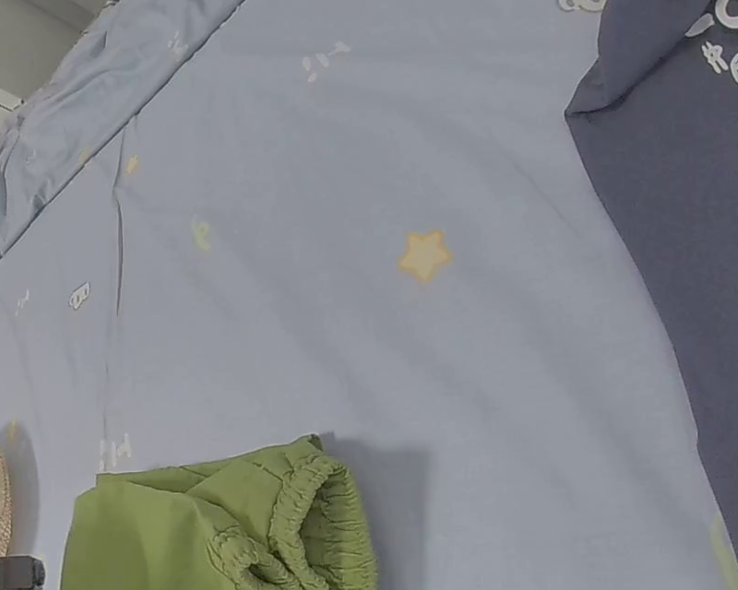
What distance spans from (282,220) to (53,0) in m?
1.611

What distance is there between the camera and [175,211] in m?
0.489

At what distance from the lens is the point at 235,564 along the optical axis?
217mm

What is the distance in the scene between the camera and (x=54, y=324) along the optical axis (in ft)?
1.860

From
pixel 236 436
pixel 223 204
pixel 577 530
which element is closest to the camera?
pixel 577 530

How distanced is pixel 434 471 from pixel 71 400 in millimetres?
435

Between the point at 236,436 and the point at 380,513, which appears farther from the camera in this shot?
the point at 236,436

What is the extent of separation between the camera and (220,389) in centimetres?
36.3

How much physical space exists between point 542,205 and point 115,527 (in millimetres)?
357

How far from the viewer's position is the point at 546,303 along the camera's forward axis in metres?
0.273

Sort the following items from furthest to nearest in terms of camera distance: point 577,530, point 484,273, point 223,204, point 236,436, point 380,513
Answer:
point 223,204 > point 236,436 > point 484,273 > point 380,513 > point 577,530

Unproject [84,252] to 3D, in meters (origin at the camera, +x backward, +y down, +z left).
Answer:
(-0.585, -0.076, 0.376)

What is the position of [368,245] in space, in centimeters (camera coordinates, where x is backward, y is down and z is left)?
(-34.6, -3.4, 0.0)

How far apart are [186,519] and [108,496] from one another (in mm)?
89

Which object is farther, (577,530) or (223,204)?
(223,204)

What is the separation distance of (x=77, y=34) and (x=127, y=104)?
1.158 metres

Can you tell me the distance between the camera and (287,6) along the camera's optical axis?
1.731 ft

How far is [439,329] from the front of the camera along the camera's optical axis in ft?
0.972

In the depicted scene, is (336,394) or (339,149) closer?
(336,394)

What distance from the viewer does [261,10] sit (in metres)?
0.557

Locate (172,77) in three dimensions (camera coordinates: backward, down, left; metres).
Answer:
(-0.629, -0.316, 0.247)

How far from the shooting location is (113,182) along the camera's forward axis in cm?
60.8

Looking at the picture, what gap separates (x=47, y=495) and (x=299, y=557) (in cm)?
40.6
